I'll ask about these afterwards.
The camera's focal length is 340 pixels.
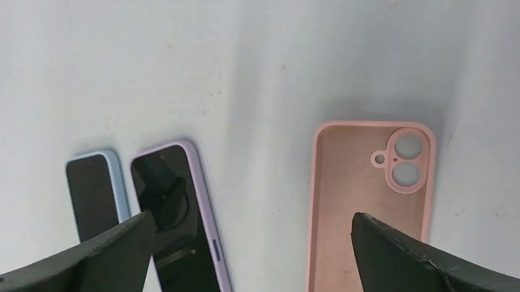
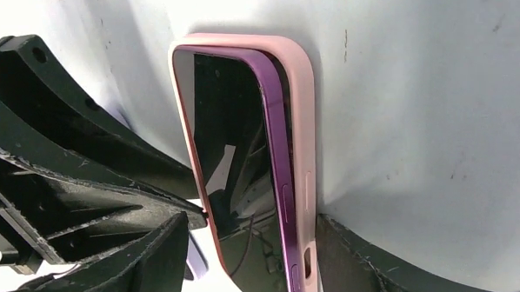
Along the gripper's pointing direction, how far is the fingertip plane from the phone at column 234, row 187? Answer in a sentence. It's 12 mm.
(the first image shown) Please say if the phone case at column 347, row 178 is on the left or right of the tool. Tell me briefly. right
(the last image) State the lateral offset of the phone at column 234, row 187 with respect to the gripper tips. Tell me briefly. Roughly 8 mm left for the phone at column 234, row 187.
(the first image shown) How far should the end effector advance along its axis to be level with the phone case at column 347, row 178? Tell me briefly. Estimated 67 mm.
